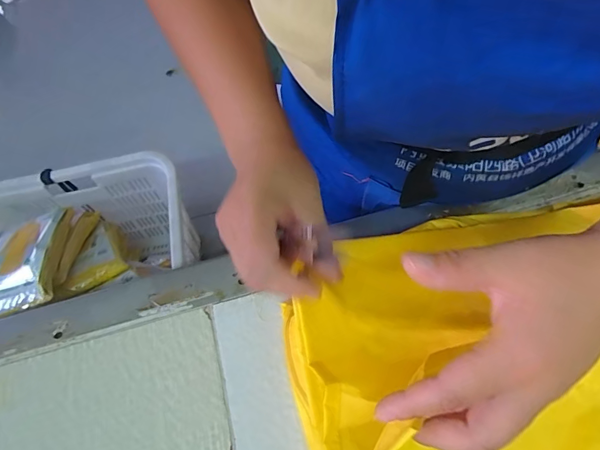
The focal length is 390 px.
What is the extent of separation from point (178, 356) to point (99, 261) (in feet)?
2.483

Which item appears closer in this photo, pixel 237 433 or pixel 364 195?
pixel 237 433

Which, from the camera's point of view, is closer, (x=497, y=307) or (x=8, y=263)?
(x=497, y=307)

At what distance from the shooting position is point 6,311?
874 millimetres

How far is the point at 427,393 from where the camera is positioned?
0.194m

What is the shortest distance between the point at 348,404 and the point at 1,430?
1.028 ft

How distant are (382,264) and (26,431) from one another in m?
0.343

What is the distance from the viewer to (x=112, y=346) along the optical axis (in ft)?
1.228

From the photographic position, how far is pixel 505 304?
187 mm

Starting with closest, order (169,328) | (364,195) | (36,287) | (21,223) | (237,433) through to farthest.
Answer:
(237,433)
(169,328)
(364,195)
(36,287)
(21,223)

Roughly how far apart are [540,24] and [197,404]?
360mm

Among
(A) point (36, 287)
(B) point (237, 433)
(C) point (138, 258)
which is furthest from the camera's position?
(C) point (138, 258)

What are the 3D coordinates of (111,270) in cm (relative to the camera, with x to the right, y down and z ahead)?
(-48.7, 11.9, 101.5)

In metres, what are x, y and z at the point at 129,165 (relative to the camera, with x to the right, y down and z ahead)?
(-0.452, -0.159, 1.038)

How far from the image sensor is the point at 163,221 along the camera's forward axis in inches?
51.68

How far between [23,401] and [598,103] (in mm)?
484

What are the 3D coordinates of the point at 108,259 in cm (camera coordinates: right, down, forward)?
(-50.1, 8.9, 102.5)

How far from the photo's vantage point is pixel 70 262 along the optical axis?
3.357ft

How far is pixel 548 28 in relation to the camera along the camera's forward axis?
0.481ft

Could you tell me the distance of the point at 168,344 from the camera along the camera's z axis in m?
0.371

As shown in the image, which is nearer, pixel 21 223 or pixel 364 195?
pixel 364 195

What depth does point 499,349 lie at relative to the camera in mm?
185

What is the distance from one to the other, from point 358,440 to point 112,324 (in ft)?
0.842
